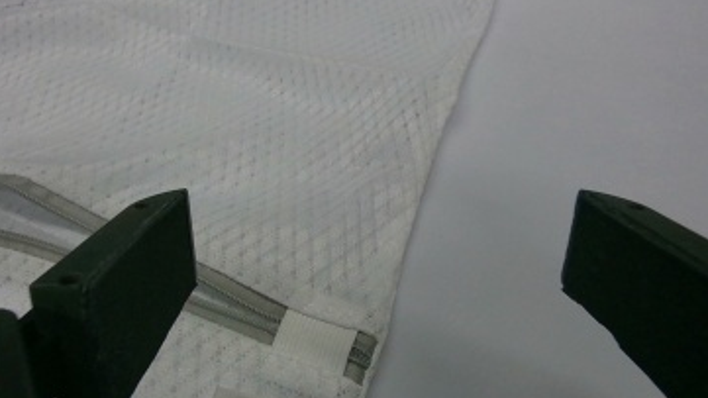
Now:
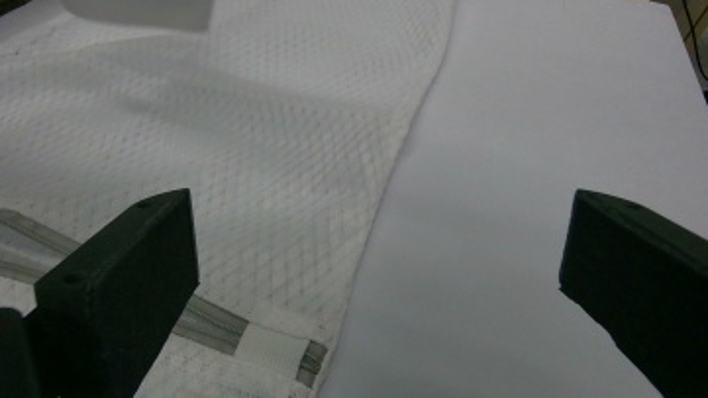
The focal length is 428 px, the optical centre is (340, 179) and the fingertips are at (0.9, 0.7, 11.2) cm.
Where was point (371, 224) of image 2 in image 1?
[419, 201]
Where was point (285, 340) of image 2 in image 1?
[330, 329]
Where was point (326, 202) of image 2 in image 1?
[369, 175]
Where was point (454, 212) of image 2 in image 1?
[509, 190]
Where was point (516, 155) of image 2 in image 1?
[570, 129]
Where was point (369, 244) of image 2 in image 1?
[418, 223]
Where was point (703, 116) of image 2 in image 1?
out of view
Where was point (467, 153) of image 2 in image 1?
[521, 124]
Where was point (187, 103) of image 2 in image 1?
[210, 63]
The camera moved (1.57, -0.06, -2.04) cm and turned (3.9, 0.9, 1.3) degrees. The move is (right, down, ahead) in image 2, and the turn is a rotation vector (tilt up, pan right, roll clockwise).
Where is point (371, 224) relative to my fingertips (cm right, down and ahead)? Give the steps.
Same point in image 1: (419, 201)
Lens distortion: small
Corrected for the turn = (419, 201) rotated by (-3.9, -0.9, -1.3) degrees = (413, 229)
Shift in x = 413 − 371 = 42 px
Pixels from centre = 413 − 340 = 73 px
Depth = (focal length × move right − pixels from centre × move ahead) / shift = (428 × 1.57 − 73 × (-2.04)) / 42 = (671.96 − (-148.92)) / 42 = 820.88 / 42 = 19.5 cm
Right of the camera = (x − centre x) × depth / focal length = (371 − 340) × 19.5 / 428 = 1.4 cm
Down from the camera = (y − centre y) × depth / focal length = (224 − 179) × 19.5 / 428 = 2.1 cm
Offset = (right, down, depth) − fingertips = (1.4, 2.1, 19.5) − (0.9, 0.7, 11.2) = (0.5, 1.4, 8.3) cm
Between the fingers? no
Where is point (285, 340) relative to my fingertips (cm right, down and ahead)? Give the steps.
Same point in image 1: (330, 329)
Lens distortion: small
Corrected for the turn = (330, 329) rotated by (-3.9, -0.9, -1.3) degrees = (327, 363)
Shift in x = 327 − 285 = 42 px
Pixels from centre = 327 − 340 = -13 px
Depth = (focal length × move right − pixels from centre × move ahead) / shift = (428 × 1.57 − (-13) × (-2.04)) / 42 = (671.96 − 26.52) / 42 = 645.44 / 42 = 15.4 cm
Right of the camera = (x − centre x) × depth / focal length = (285 − 340) × 15.4 / 428 = -2.0 cm
Down from the camera = (y − centre y) × depth / focal length = (340 − 179) × 15.4 / 428 = 5.8 cm
Offset = (right, down, depth) − fingertips = (-2.0, 5.8, 15.4) − (0.9, 0.7, 11.2) = (-2.9, 5.1, 4.2) cm
Between the fingers? no
